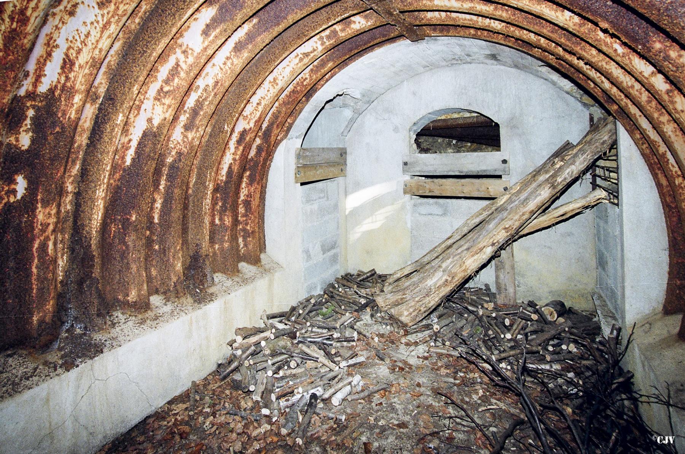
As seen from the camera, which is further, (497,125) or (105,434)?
(497,125)

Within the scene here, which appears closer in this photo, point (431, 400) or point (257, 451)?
point (257, 451)

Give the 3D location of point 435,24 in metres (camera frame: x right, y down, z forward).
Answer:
(1.25, -2.72, 5.66)

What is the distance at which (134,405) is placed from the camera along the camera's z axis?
4953 millimetres

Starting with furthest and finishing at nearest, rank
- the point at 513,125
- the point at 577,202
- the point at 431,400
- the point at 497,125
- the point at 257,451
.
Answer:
the point at 497,125 > the point at 513,125 > the point at 577,202 > the point at 431,400 > the point at 257,451

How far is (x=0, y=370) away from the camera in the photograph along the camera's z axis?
3.98m

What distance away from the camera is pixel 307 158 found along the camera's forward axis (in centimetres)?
780

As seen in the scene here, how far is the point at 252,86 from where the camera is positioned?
18.9 feet

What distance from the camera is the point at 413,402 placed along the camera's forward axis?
5367 millimetres

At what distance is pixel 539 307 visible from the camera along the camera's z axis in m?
7.25

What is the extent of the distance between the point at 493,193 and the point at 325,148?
336cm

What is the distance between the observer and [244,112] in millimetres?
6211

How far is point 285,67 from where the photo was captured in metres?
5.96

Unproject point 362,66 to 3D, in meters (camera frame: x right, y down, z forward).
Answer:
(0.32, -2.62, 6.89)

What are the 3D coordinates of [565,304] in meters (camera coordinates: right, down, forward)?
(4.09, 1.42, 7.72)

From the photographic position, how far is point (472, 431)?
4.73 m

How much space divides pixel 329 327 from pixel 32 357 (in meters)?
4.09

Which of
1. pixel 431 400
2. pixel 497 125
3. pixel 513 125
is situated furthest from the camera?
pixel 497 125

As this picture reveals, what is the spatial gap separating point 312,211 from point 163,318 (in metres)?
3.59

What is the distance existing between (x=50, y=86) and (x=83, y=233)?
5.36ft

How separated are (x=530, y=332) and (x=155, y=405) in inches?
221

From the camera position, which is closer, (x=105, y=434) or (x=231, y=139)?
(x=105, y=434)

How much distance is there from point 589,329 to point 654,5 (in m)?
5.05
